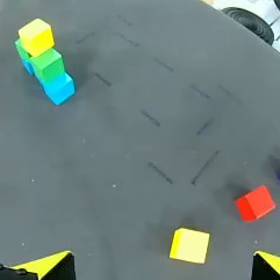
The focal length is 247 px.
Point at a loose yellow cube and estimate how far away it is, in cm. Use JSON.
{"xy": [188, 243], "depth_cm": 23.2}
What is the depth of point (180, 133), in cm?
30.5
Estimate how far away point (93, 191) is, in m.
0.260
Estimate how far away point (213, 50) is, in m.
0.369
